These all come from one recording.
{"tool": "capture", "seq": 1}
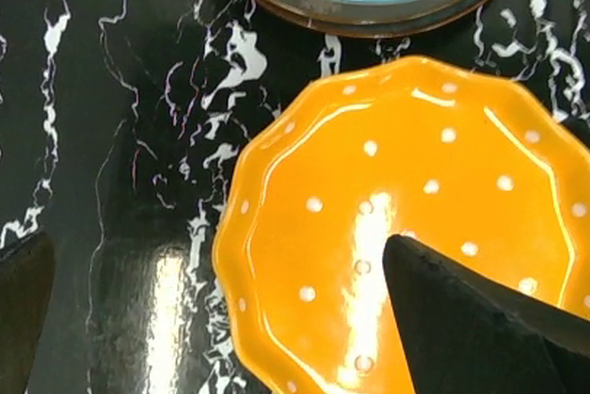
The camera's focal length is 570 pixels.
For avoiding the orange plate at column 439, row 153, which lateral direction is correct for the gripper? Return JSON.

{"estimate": "left"}

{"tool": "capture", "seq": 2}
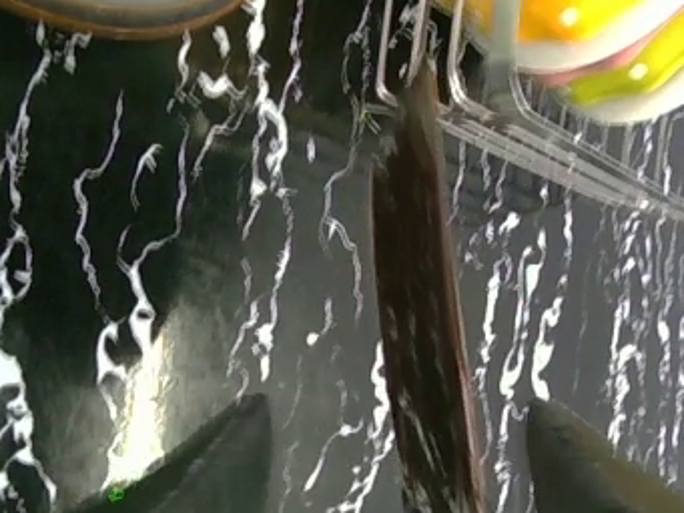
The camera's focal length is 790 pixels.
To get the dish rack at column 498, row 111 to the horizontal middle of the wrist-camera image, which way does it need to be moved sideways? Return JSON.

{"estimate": "left"}

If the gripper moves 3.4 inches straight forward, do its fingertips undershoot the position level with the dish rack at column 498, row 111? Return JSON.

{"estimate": true}

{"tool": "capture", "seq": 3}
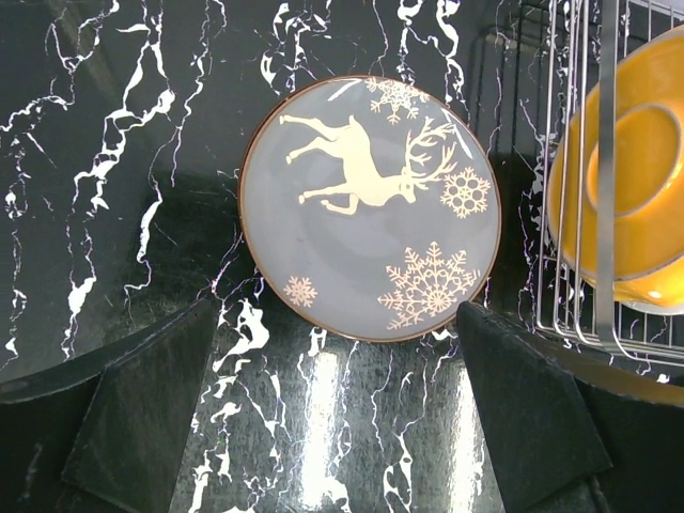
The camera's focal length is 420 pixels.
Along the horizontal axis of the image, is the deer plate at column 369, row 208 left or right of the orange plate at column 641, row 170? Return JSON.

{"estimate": "left"}

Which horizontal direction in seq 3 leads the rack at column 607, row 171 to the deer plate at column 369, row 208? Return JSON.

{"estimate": "left"}

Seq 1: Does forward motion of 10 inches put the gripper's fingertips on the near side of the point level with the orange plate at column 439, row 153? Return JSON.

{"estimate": false}

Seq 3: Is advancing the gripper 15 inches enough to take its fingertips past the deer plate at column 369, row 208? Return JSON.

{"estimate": true}

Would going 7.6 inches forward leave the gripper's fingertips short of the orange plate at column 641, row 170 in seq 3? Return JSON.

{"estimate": false}

